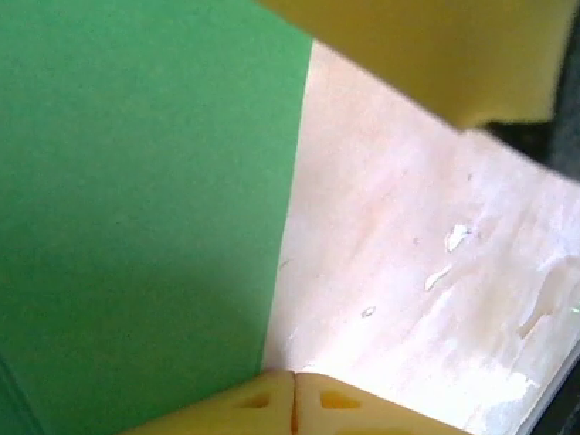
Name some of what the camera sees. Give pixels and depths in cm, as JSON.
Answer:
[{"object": "green paper", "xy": [99, 163], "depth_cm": 5.5}]

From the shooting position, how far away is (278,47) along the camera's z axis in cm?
6.7

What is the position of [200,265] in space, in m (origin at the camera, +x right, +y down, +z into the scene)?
(-0.011, 0.006, 0.071)

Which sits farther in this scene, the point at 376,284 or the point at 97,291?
the point at 376,284

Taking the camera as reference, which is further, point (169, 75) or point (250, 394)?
point (250, 394)

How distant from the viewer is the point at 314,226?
8.6 centimetres

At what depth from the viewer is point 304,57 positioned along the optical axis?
71 millimetres

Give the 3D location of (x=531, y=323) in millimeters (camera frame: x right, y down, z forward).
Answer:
(85, 37, 197)

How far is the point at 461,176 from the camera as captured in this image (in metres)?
0.117

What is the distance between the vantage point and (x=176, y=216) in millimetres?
65

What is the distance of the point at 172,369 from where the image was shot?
0.074 metres

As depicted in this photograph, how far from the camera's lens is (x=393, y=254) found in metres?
0.107

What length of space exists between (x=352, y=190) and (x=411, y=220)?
2.3cm

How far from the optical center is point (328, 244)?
0.090 m

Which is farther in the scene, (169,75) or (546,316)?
(546,316)

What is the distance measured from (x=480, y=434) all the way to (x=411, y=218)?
0.127 m

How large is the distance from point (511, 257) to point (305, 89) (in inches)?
4.22

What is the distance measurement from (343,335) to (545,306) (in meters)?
0.131
